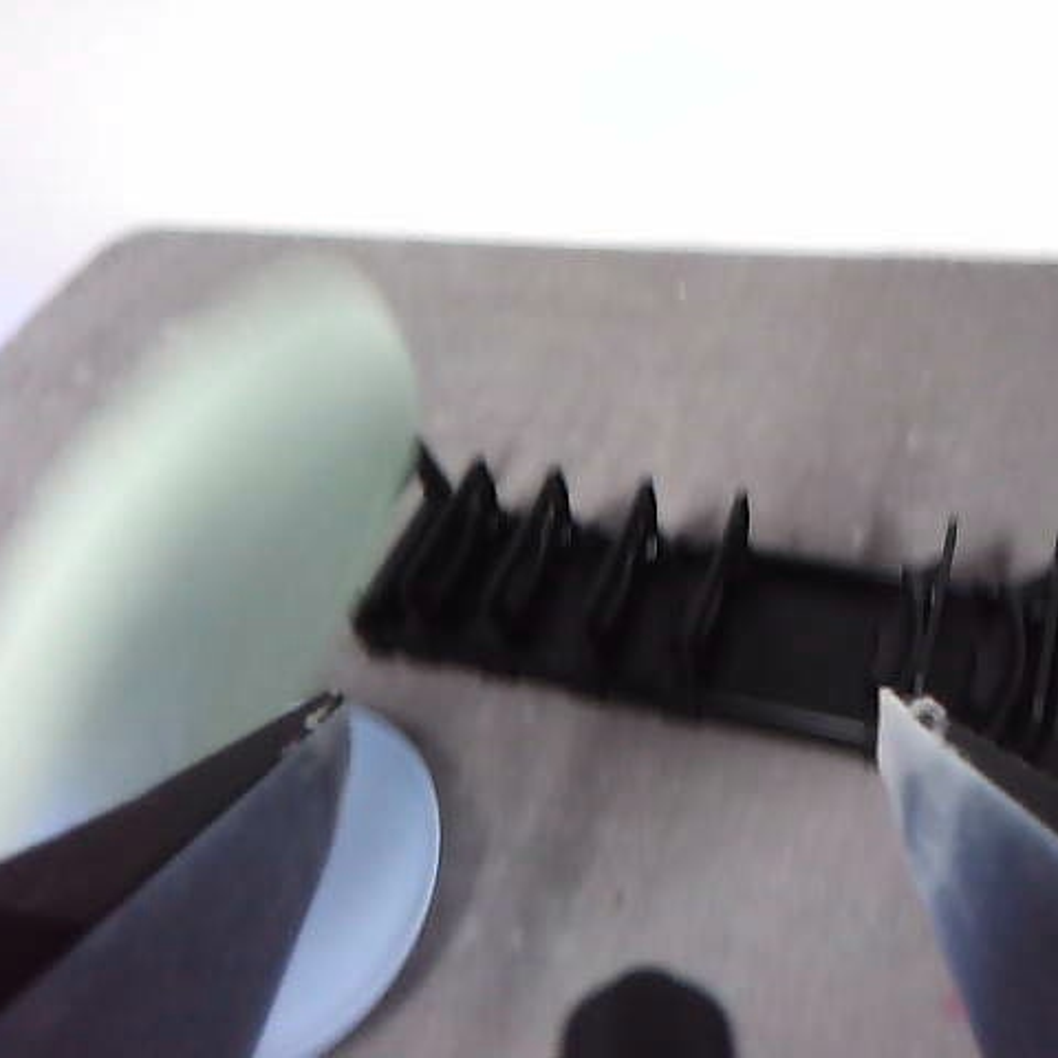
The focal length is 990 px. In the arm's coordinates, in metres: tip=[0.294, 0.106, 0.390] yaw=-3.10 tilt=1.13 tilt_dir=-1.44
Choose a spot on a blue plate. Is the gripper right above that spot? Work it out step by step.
Blue plate: at (375, 882)
Going straight down, the gripper lands: below the picture
Error right in the picture ≈ -0.203 m
Error up in the picture ≈ 0.150 m
Picture right, in the arm's axes = (cos(yaw), sin(yaw)) = (cos(-3.10), sin(-3.10)) = (-0.999, -0.042)
Picture up, in the arm's axes = (-sin(yaw), cos(yaw)) = (0.042, -0.999)
Move = error right * picture right + error up * picture up = -0.203 * (-0.999, -0.042) + 0.150 * (0.042, -0.999) = (0.209, -0.141) m
Goal = tip + move = (0.294, 0.106) + (0.209, -0.141) = (0.503, -0.035) m
Length of the move = sqrt(0.209^2 + (-0.141)^2) = 0.252 m
Lined up (within 0.02 m)? 0.252 >= 0.02, so no
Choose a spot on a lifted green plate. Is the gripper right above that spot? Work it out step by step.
Lifted green plate: at (177, 596)
Going straight down, the gripper lands: below the picture
Error right in the picture ≈ -0.164 m
Error up in the picture ≈ 0.126 m
Picture right, in the arm's axes = (cos(yaw), sin(yaw)) = (cos(-3.10), sin(-3.10)) = (-0.999, -0.042)
Picture up, in the arm's axes = (-sin(yaw), cos(yaw)) = (0.042, -0.999)
Move = error right * picture right + error up * picture up = -0.164 * (-0.999, -0.042) + 0.126 * (0.042, -0.999) = (0.169, -0.119) m
Goal = tip + move = (0.294, 0.106) + (0.169, -0.119) = (0.463, -0.013) m
Length of the move = sqrt(0.169^2 + (-0.119)^2) = 0.207 m
Lined up (within 0.02 m)? 0.207 >= 0.02, so no
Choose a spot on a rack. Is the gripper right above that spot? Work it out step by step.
Rack: at (728, 618)
Going straight down, the gripper lands: below the picture
Error right in the picture ≈ -0.007 m
Error up in the picture ≈ 0.281 m
Picture right, in the arm's axes = (cos(yaw), sin(yaw)) = (cos(-3.10), sin(-3.10)) = (-0.999, -0.042)
Picture up, in the arm's axes = (-sin(yaw), cos(yaw)) = (0.042, -0.999)
Move = error right * picture right + error up * picture up = -0.007 * (-0.999, -0.042) + 0.281 * (0.042, -0.999) = (0.019, -0.280) m
Goal = tip + move = (0.294, 0.106) + (0.019, -0.280) = (0.313, -0.174) m
Length of the move = sqrt(0.019^2 + (-0.280)^2) = 0.281 m
Lined up (within 0.02 m)? 0.281 >= 0.02, so no
